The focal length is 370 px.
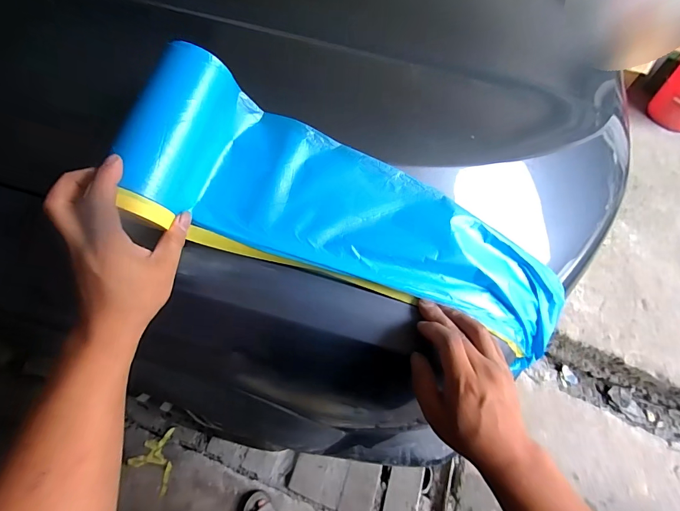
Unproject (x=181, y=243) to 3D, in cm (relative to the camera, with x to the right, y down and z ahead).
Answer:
(-14.9, -1.2, 33.9)

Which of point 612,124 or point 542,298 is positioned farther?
point 612,124

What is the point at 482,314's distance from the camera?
0.387 metres

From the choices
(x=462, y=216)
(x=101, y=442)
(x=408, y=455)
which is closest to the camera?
(x=101, y=442)

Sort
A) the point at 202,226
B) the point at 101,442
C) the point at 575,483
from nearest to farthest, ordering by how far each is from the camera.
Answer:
1. the point at 101,442
2. the point at 202,226
3. the point at 575,483

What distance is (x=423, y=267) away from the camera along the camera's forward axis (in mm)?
385

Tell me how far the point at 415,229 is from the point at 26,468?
368mm

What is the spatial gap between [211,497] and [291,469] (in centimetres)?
24.2

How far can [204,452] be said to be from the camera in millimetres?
1202

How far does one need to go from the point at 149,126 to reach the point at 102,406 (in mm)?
229

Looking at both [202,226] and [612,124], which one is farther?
[612,124]

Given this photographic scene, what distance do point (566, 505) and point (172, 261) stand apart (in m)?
0.378

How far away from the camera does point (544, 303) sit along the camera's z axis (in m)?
0.426

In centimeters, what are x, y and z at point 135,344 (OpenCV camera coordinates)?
(-17.4, 7.5, 31.3)

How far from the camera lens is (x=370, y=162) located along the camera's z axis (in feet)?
1.273

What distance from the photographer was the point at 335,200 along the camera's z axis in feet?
1.260

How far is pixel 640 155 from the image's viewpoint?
211.2cm

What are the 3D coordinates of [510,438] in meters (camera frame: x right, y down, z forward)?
(0.143, 0.154, 0.321)

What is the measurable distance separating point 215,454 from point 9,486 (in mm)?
1094

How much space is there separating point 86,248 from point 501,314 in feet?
1.316

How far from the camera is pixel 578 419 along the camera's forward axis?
51.59 inches

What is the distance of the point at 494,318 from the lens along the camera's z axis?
0.395m

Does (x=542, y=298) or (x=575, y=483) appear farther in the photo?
(x=575, y=483)
